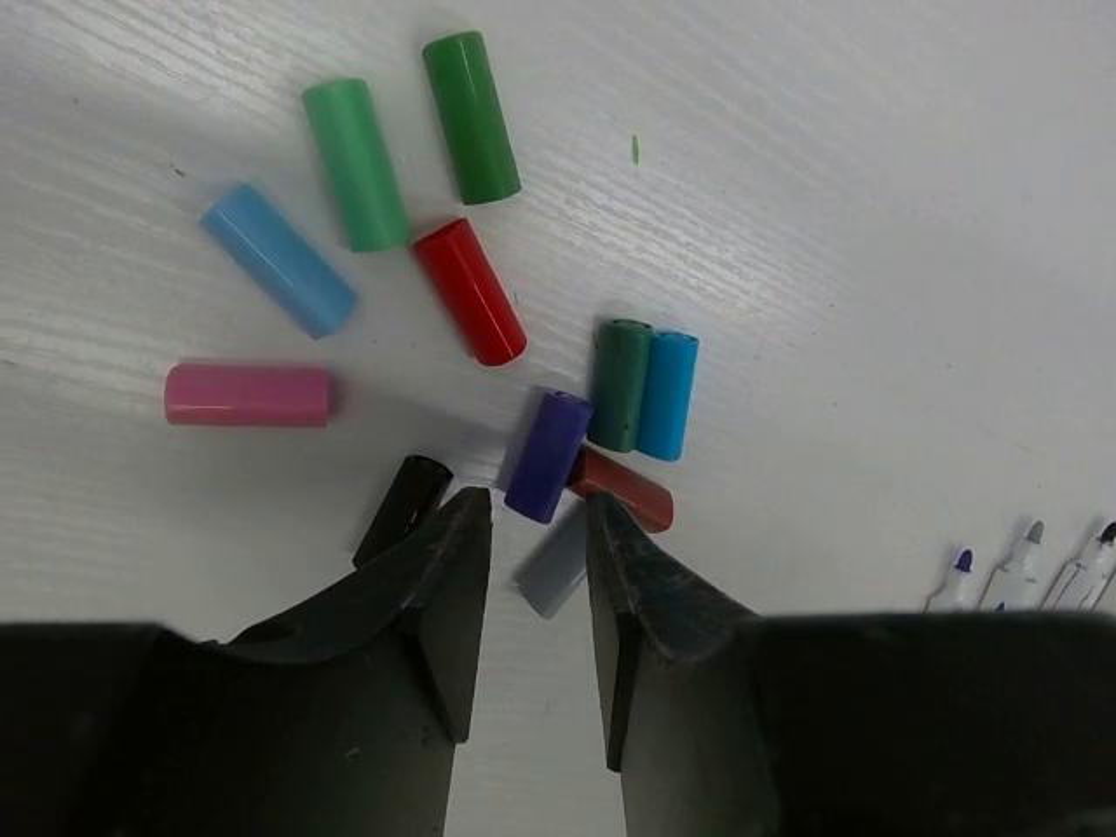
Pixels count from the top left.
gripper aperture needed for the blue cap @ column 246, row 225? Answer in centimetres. 1.2 cm
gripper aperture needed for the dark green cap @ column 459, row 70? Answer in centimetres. 1.2 cm
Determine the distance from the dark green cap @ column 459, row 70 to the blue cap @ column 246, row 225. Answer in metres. 0.049 m
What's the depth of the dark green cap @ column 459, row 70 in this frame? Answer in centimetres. 12.5 cm
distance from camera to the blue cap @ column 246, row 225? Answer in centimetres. 12.4 cm
